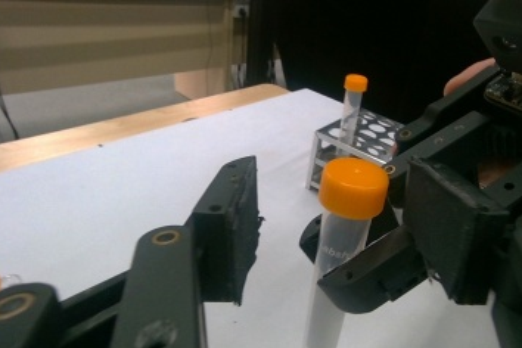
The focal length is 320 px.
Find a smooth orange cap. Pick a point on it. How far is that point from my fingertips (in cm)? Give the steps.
Where the fingertips would meet: at (327, 182), depth ~ 11.2 cm
Smooth orange cap: at (354, 180), depth ~ 9.8 cm
Ahead = object depth - fingertip depth = 9.8 - 11.2 = -1.4 cm
Right of the fingertips ~ 0.7 cm
Down from the fingertips ~ -0.1 cm
Distance = sqrt(ahead**2 + right**2 + down**2) = sqrt((-1.4)**2 + 0.7**2 + (-0.1)**2) = 1.6 cm
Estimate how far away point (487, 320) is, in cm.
25.0
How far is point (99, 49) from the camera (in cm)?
134.2
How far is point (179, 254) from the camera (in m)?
0.07
